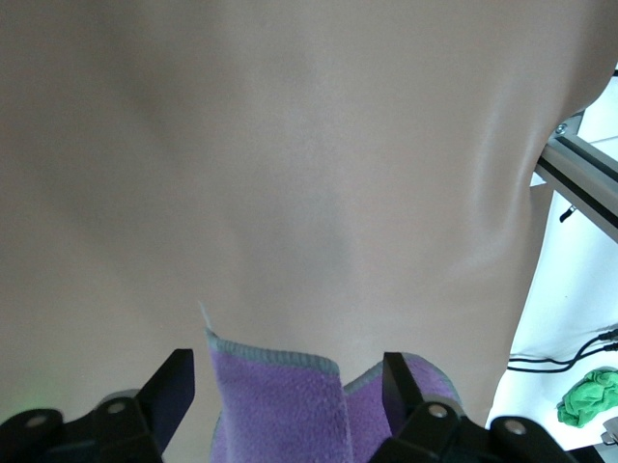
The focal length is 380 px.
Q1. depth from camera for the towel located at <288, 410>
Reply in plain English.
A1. It's 0.152 metres away.

